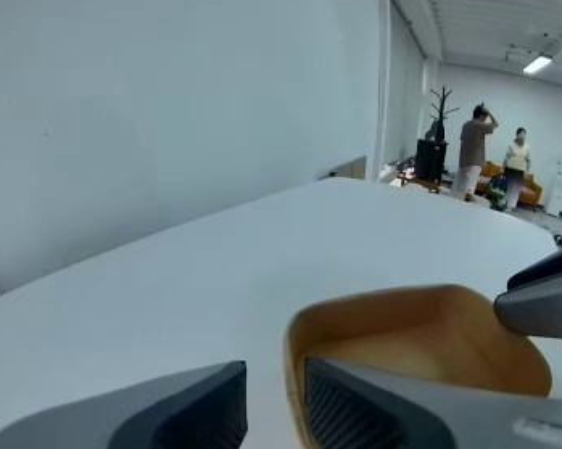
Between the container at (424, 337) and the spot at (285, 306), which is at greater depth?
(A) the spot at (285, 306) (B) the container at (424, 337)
(A) the spot at (285, 306)
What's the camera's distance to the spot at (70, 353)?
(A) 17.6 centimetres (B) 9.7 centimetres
(A) 17.6 centimetres
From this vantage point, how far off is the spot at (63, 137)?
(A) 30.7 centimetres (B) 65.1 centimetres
(A) 30.7 centimetres
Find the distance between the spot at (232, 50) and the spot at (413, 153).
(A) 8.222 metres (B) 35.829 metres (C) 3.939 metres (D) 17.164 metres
(C) 3.939 metres
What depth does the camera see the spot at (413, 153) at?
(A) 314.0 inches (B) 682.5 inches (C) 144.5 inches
(C) 144.5 inches
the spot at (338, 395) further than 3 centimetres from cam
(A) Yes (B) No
(A) Yes
